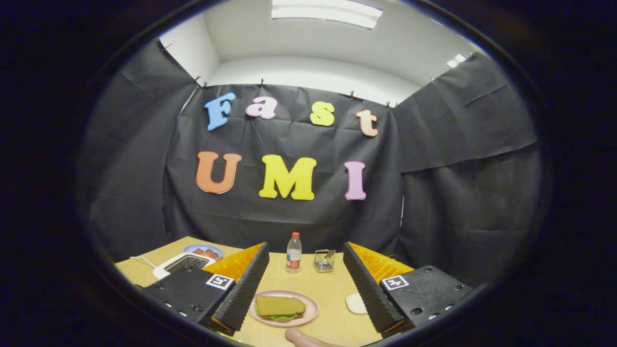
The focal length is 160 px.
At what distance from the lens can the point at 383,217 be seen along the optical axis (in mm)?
1050

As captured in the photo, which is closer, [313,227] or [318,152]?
[313,227]

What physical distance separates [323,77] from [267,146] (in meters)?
0.962

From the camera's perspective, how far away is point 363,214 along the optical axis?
1.069 metres

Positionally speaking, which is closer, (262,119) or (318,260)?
(318,260)

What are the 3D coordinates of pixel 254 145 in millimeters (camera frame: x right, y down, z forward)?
(-396, -242, 978)

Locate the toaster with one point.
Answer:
[185, 263]

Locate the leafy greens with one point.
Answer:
[279, 317]

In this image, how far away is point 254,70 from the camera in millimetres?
1089

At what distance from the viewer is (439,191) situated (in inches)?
28.89

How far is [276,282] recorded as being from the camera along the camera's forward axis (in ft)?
1.511

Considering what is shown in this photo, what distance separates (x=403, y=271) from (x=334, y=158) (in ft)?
3.408

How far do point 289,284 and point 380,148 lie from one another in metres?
1.171

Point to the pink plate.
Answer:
(312, 304)

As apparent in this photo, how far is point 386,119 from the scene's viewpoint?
117.6 cm

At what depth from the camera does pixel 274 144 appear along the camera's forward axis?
1.014 metres

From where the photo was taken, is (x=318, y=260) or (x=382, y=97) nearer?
(x=318, y=260)

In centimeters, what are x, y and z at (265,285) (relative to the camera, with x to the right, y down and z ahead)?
(-18.1, 47.2, 42.5)

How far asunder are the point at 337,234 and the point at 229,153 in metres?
0.983

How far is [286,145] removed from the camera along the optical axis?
1.025 metres
